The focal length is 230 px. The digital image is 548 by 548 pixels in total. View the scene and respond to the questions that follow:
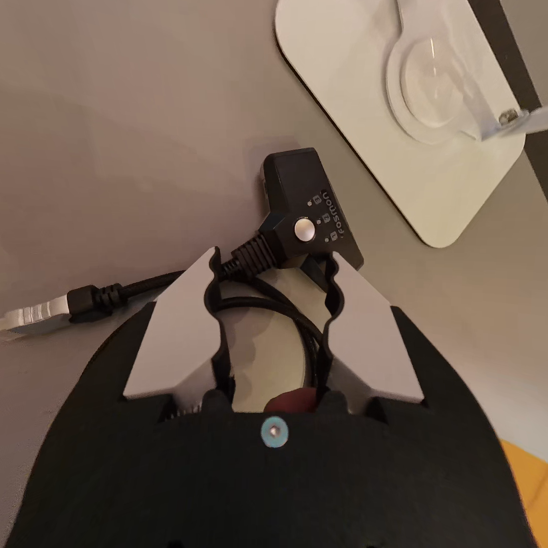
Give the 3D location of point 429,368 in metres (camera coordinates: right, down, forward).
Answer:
(0.045, 0.028, 0.068)

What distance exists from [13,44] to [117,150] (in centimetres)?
6.3

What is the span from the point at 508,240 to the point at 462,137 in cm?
11.9

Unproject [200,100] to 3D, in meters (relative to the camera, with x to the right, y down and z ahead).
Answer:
(-0.047, -0.108, 0.144)

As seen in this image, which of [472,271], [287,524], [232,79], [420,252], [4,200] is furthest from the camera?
[472,271]

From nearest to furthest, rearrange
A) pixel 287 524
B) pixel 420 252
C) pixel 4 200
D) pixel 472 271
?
pixel 287 524 → pixel 4 200 → pixel 420 252 → pixel 472 271

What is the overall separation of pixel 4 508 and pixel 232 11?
32.1 cm

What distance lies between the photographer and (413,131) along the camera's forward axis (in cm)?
18.4

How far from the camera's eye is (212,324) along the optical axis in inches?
3.17

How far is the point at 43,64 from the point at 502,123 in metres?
0.32

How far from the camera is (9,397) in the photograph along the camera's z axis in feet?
0.41

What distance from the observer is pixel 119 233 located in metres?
0.14

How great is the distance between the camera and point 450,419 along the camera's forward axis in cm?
5.6

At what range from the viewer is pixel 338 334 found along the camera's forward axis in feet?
0.26

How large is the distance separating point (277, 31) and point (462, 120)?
6.56 inches

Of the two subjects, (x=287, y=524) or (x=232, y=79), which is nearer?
(x=287, y=524)

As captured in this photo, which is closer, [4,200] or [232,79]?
[4,200]

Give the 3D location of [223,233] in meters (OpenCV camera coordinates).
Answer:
(-0.034, -0.027, 0.154)

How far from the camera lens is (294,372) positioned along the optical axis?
0.577ft

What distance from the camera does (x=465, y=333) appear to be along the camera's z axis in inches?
8.98

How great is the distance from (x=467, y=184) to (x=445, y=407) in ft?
0.76

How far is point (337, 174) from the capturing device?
17.5 centimetres
